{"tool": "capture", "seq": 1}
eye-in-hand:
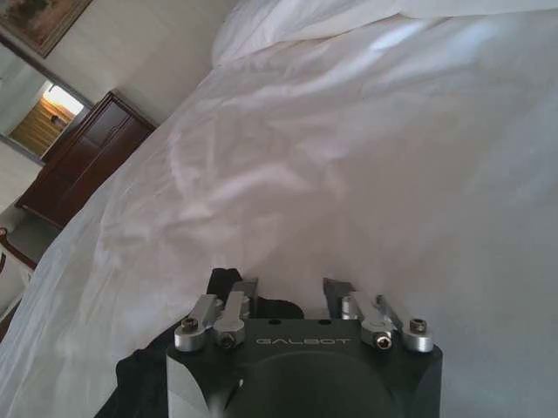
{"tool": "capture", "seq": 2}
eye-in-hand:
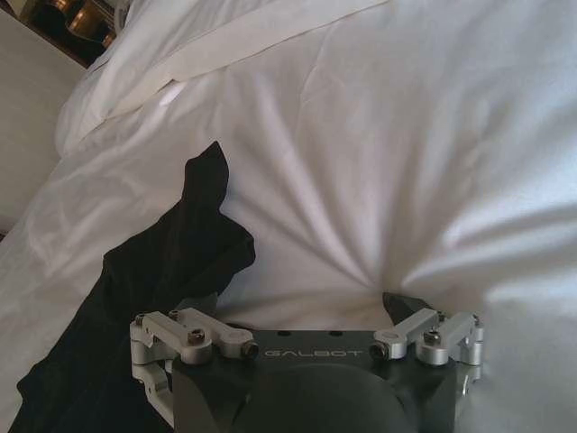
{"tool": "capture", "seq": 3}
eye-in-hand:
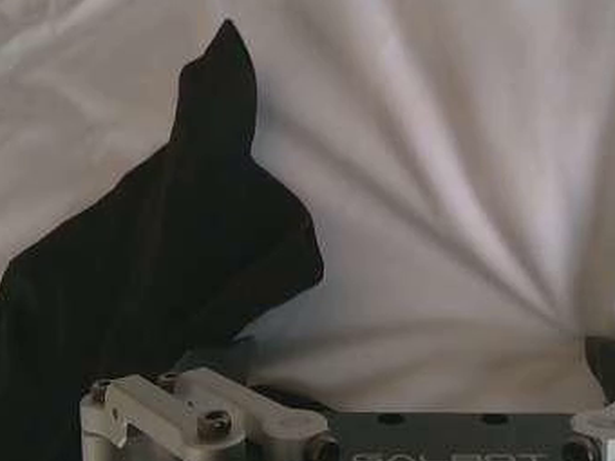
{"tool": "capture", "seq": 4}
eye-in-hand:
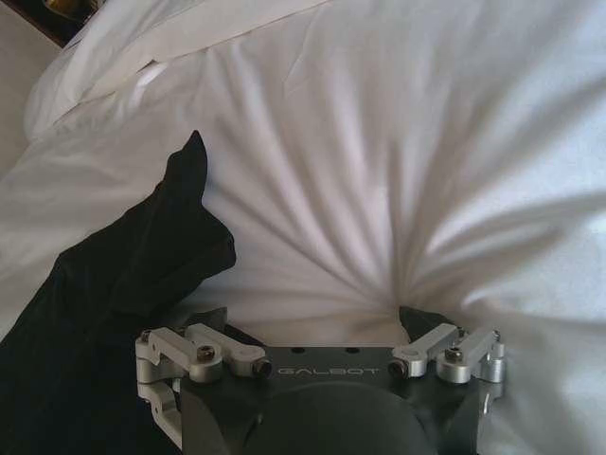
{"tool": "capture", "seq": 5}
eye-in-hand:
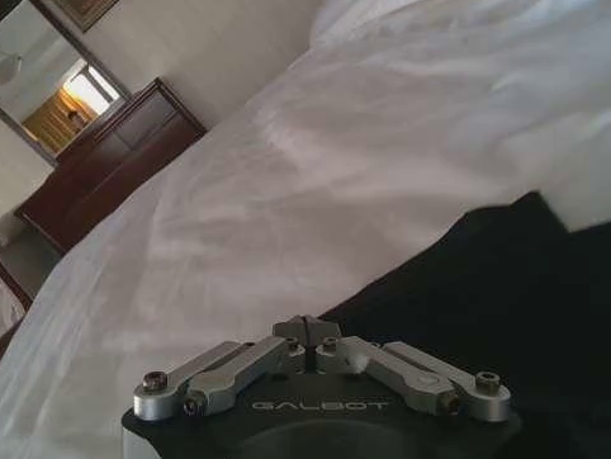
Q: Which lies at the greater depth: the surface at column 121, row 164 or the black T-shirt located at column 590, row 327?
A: the surface at column 121, row 164
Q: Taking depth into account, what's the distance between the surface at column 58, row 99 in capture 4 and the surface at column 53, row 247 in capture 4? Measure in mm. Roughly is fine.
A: ~603 millimetres
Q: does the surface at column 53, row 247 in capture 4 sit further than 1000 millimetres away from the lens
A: no
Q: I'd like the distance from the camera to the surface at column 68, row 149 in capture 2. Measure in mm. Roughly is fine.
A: ~1233 millimetres
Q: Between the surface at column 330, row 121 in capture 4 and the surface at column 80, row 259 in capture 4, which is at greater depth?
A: the surface at column 80, row 259 in capture 4
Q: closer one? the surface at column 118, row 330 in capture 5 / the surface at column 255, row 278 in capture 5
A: the surface at column 255, row 278 in capture 5
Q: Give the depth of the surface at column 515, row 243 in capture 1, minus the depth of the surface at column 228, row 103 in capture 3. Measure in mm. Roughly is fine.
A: -144 millimetres
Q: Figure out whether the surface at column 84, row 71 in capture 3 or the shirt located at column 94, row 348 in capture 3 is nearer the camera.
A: the shirt located at column 94, row 348 in capture 3
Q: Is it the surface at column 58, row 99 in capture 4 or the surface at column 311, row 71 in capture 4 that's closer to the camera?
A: the surface at column 311, row 71 in capture 4
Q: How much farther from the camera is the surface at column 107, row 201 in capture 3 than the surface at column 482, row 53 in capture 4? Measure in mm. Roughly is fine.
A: 165 millimetres
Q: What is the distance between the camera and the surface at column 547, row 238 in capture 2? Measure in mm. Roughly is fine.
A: ~169 millimetres
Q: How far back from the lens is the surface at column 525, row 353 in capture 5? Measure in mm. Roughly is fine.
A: ~219 millimetres
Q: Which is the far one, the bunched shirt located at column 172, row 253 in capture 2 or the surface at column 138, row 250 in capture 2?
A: the surface at column 138, row 250 in capture 2
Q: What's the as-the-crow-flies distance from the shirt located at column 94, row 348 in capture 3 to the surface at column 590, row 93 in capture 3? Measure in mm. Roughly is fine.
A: ~233 millimetres
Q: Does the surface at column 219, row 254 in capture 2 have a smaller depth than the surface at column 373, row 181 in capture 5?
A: yes
